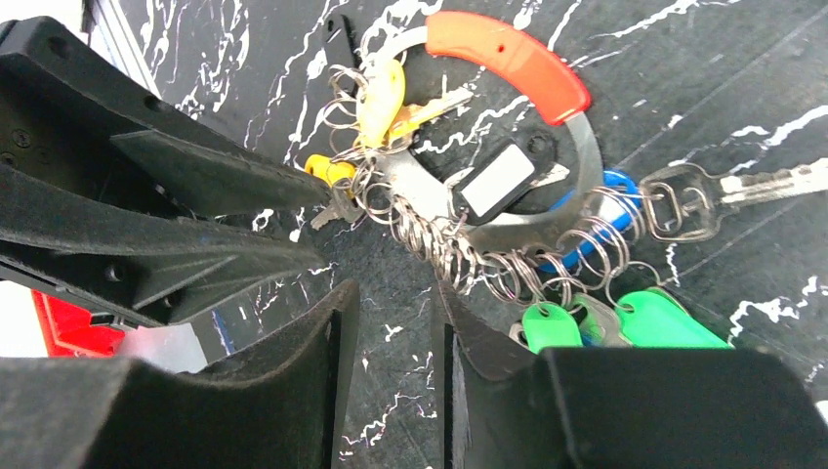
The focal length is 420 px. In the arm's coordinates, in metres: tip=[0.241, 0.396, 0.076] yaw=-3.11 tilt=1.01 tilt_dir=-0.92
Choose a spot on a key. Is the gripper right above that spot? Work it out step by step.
Key: pixel (415, 114)
Where the gripper would land: (473, 268)
Gap right in the picture ≈ -0.029 m
Gap up in the picture ≈ 0.069 m
Picture right, in the arm's axes = (cos(yaw), sin(yaw)) = (cos(-3.11), sin(-3.11)) = (-1.000, -0.032)
Picture up, in the arm's axes = (-sin(yaw), cos(yaw)) = (0.032, -1.000)
Move = gap right * picture right + gap up * picture up = -0.029 * (-1.000, -0.032) + 0.069 * (0.032, -1.000) = (0.031, -0.068) m
New position = tip + move = (0.241, 0.396) + (0.031, -0.068) = (0.272, 0.328) m
Length of the move = sqrt(0.031^2 + (-0.068)^2) = 0.075 m
Lined up (within 0.02 m)? 0.075 >= 0.02, so no
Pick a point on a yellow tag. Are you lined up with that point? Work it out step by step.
Yellow tag: pixel (381, 98)
Where the gripper would land: (473, 268)
Gap right in the picture ≈ -0.041 m
Gap up in the picture ≈ 0.076 m
Picture right, in the arm's axes = (cos(yaw), sin(yaw)) = (cos(-3.11), sin(-3.11)) = (-1.000, -0.032)
Picture up, in the arm's axes = (-sin(yaw), cos(yaw)) = (0.032, -1.000)
Move = gap right * picture right + gap up * picture up = -0.041 * (-1.000, -0.032) + 0.076 * (0.032, -1.000) = (0.043, -0.075) m
New position = tip + move = (0.241, 0.396) + (0.043, -0.075) = (0.284, 0.321) m
Length of the move = sqrt(0.043^2 + (-0.075)^2) = 0.086 m
Lined up (within 0.02 m)? 0.086 >= 0.02, so no
